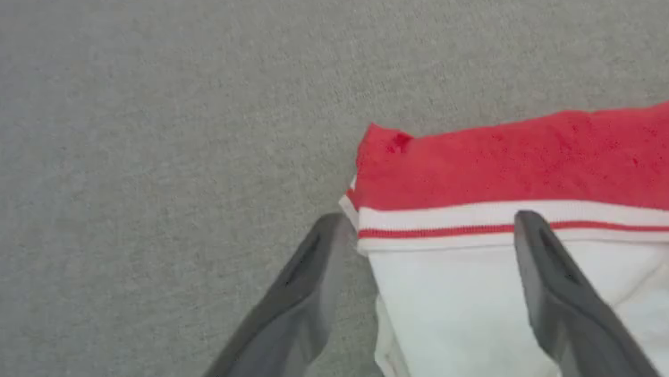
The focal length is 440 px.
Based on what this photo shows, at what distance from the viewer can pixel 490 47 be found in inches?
8.55

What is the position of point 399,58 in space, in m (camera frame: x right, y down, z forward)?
(0.033, -0.068, 0.227)

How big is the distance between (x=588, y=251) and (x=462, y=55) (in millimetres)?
118

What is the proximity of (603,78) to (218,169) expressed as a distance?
7.48 inches

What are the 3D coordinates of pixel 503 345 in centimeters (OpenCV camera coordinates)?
(5.7, 5.4, 14.3)

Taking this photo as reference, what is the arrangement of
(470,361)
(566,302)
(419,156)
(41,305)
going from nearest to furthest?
(566,302) < (470,361) < (419,156) < (41,305)

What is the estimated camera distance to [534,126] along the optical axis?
0.595 feet

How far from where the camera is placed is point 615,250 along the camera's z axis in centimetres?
14.8

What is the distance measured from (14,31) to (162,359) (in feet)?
0.900

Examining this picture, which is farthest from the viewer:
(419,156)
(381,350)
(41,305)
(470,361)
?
(41,305)

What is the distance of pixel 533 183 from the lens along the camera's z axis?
0.553 feet

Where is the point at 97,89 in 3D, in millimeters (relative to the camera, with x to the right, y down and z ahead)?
(-134, -57, 274)

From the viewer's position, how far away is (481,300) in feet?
0.500

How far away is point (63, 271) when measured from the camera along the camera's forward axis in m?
0.216

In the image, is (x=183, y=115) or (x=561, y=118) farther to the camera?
(x=183, y=115)

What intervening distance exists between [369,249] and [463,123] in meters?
0.077

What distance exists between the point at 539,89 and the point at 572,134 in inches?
1.34

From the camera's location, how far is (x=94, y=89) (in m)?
0.274

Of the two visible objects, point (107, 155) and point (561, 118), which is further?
point (107, 155)

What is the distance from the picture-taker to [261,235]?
0.199m

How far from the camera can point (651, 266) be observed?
0.142 metres

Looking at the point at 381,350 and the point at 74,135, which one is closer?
the point at 381,350

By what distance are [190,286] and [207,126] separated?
8.3cm
